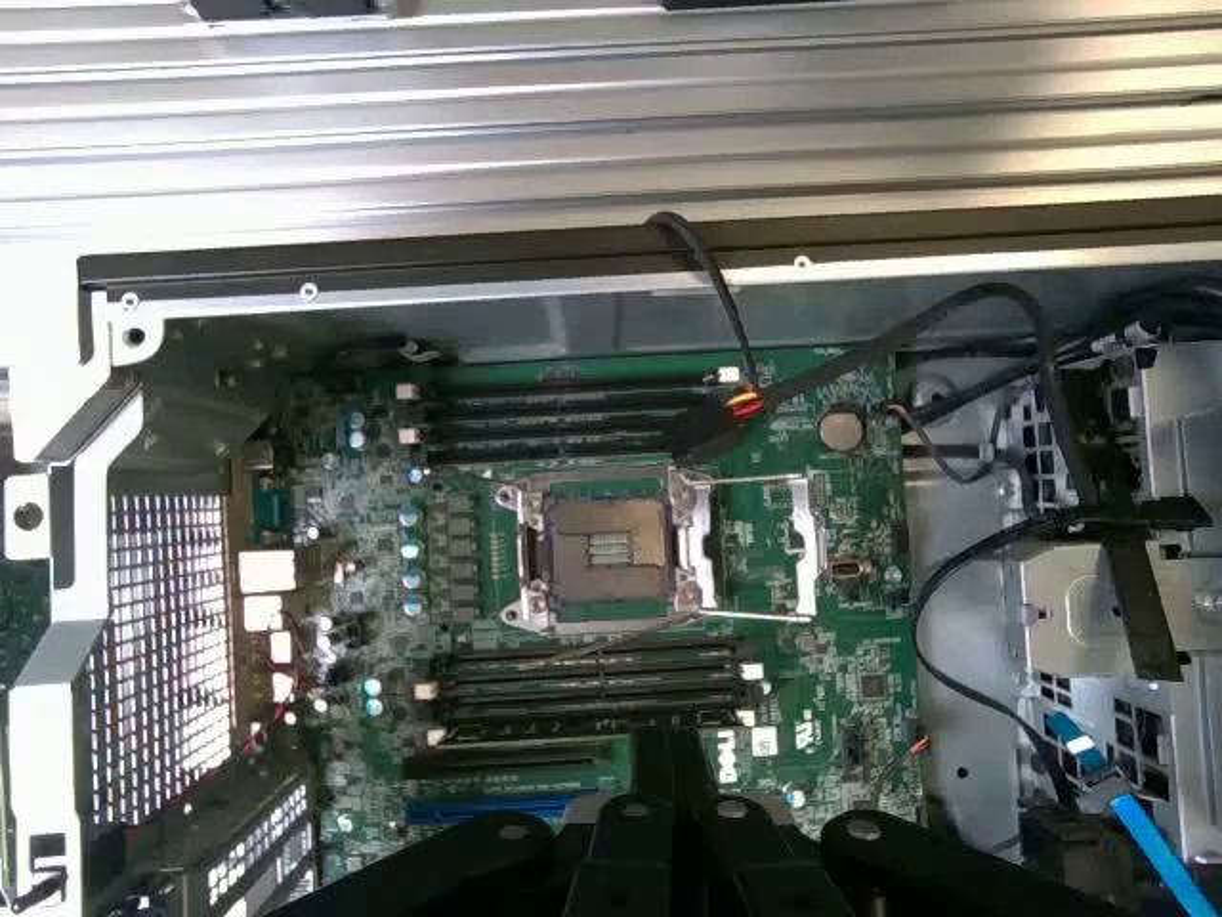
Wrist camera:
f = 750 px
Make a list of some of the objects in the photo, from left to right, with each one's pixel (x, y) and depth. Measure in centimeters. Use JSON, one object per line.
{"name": "black RAM slot", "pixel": [478, 453], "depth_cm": 35.4}
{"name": "black RAM slot", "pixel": [499, 734], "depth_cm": 33.5}
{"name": "green motherboard", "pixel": [518, 564], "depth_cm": 35.3}
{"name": "black RAM slot", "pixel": [545, 404], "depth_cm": 35.4}
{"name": "blue expansion slot", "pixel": [547, 807], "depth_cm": 34.7}
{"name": "black RAM slot", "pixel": [550, 411], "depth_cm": 35.4}
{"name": "black RAM slot", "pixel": [560, 426], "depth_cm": 35.4}
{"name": "black RAM slot", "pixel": [575, 667], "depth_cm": 34.9}
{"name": "black RAM slot", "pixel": [640, 650], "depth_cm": 34.9}
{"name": "black RAM slot", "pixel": [655, 682], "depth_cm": 34.8}
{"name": "black power cable", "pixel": [676, 226], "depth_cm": 20.3}
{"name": "black RAM slot", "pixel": [688, 702], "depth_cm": 34.6}
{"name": "black RAM slot", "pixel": [692, 383], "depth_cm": 35.4}
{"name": "black power cable", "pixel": [703, 432], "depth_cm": 22.1}
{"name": "black power cable", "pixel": [1192, 306], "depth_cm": 27.8}

